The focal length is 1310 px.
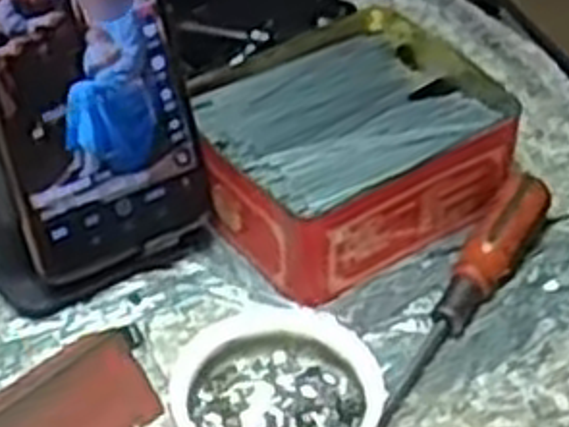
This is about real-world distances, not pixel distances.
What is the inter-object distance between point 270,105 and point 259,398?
0.458 ft

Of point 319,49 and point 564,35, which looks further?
point 564,35

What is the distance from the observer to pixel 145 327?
1.692 ft

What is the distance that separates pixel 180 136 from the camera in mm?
521

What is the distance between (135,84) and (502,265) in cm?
16.1

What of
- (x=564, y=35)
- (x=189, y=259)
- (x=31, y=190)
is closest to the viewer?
(x=31, y=190)

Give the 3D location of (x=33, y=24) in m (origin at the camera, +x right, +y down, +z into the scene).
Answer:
(-0.092, -0.069, 0.478)

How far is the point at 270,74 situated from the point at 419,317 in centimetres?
12.8

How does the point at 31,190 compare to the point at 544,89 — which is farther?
the point at 544,89

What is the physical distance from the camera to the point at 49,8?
48.0cm

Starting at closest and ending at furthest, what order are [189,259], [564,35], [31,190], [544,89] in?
[31,190] → [189,259] → [544,89] → [564,35]

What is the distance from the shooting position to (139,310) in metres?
0.52

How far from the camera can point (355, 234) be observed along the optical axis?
1.707ft

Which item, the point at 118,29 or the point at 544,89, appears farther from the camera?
the point at 544,89

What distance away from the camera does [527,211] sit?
1.755 feet

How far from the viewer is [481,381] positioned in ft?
1.62

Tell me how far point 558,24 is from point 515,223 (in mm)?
244

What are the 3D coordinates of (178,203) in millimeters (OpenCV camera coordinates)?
(-43, -4, 527)

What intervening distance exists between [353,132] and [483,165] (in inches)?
2.21

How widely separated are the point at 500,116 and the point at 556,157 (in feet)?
0.21

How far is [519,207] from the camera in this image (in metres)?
0.53

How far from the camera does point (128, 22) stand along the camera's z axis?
500 millimetres

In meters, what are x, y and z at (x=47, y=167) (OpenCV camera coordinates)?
(-0.089, -0.017, 0.491)
